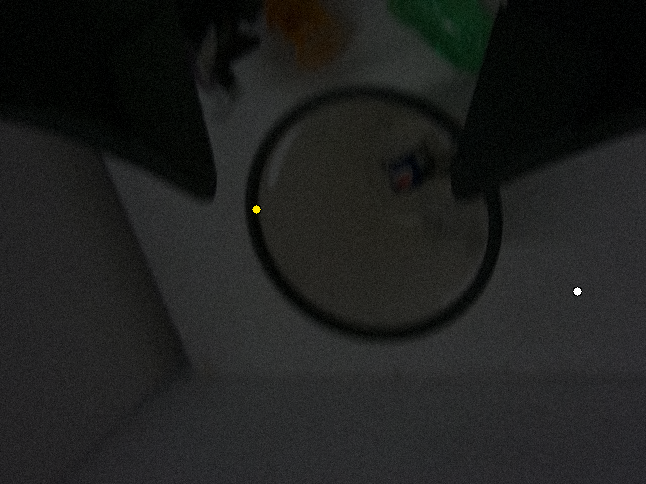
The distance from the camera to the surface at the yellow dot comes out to 32.8 centimeters.
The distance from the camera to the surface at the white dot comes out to 46.9 centimeters.
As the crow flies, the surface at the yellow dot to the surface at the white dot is 39.7 centimeters.
